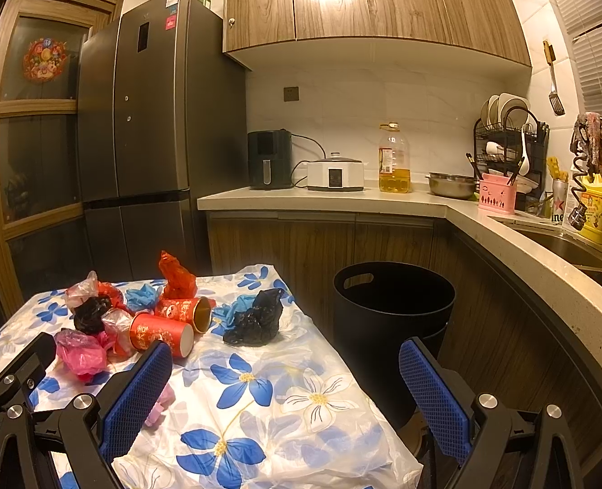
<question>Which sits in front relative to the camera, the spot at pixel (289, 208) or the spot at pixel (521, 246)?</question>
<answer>The spot at pixel (521, 246) is nearer.</answer>
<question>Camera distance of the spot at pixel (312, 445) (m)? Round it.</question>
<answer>Somewhere near 0.24 meters.</answer>
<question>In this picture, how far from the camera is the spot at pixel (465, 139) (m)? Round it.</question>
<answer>1.28 meters or so.</answer>
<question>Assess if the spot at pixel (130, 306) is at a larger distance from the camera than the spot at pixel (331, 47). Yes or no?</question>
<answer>no</answer>
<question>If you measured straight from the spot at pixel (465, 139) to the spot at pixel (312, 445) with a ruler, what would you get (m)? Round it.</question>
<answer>approx 1.60 meters</answer>
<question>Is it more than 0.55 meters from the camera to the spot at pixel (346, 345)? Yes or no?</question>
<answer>no</answer>
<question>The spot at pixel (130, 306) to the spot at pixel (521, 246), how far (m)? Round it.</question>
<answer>That's roughly 0.69 meters.</answer>
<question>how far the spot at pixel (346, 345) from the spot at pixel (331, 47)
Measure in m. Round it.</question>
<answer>That's roughly 1.31 meters.</answer>
